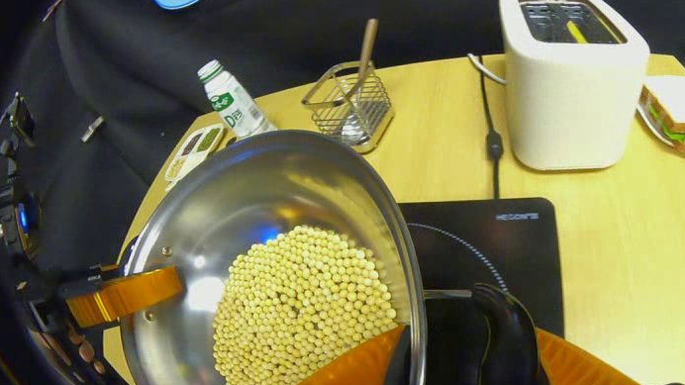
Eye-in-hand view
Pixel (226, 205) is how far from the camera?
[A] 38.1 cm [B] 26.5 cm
B
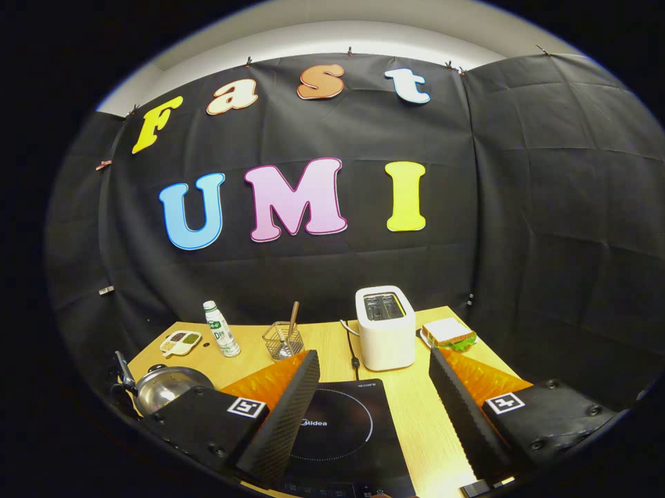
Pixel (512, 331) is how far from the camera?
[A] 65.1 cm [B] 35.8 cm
A
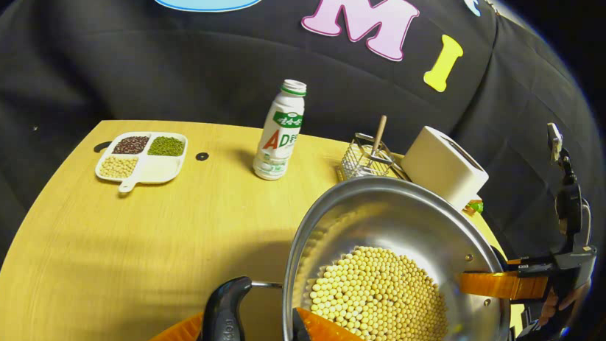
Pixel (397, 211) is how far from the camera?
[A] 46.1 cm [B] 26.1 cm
B
